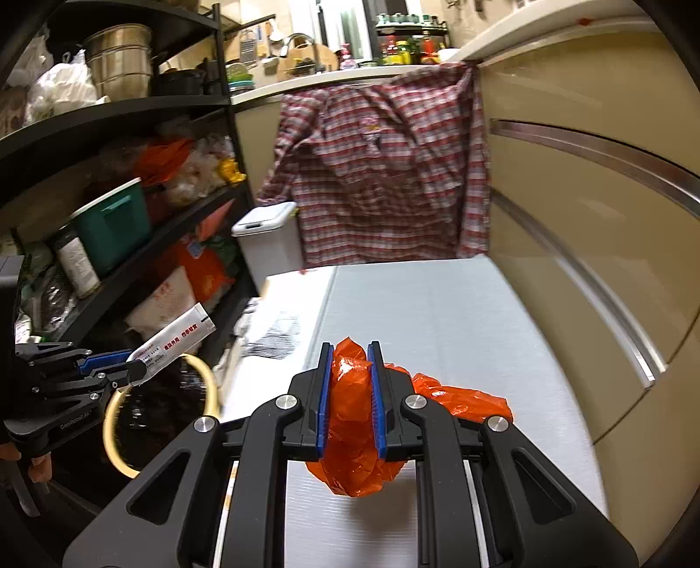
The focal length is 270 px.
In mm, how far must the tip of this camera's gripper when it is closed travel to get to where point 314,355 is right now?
280

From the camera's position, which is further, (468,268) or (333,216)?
(333,216)

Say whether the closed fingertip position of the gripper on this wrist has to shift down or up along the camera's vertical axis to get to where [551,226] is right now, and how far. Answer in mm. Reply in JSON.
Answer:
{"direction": "up", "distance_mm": 135}

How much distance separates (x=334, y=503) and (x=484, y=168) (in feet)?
2.373

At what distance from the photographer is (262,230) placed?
0.837 meters

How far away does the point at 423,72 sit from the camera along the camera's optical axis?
1.848 feet

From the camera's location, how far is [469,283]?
495 millimetres

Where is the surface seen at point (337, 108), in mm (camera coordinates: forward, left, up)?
(820, 44, 646)

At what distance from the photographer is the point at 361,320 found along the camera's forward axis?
451 mm

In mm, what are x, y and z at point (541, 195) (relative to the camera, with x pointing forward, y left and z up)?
(354, -327, 157)

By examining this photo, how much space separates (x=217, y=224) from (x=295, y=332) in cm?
65.8

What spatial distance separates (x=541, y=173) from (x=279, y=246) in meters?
0.804

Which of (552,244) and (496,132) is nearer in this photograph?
(552,244)

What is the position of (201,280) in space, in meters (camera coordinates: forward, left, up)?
(0.791, 0.486, 0.020)

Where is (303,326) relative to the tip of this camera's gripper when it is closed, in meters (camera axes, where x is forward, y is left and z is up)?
(0.319, 0.079, -0.031)

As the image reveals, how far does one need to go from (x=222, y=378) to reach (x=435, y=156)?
2.901 ft

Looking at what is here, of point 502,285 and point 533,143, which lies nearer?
point 533,143

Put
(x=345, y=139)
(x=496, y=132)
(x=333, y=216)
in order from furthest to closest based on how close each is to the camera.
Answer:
(x=333, y=216), (x=345, y=139), (x=496, y=132)

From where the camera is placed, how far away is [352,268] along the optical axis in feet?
1.936

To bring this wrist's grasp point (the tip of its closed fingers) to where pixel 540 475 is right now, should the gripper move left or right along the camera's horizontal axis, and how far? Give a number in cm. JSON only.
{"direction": "right", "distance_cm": 4.6}

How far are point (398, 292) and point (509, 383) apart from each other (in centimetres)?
26.6

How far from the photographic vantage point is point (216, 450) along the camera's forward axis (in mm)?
55

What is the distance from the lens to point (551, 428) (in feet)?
0.749

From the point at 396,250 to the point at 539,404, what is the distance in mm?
829

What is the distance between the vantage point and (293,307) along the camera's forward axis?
49.0 centimetres

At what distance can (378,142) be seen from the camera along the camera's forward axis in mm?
815

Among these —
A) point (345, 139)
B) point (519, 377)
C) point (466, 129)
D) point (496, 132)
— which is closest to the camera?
point (519, 377)
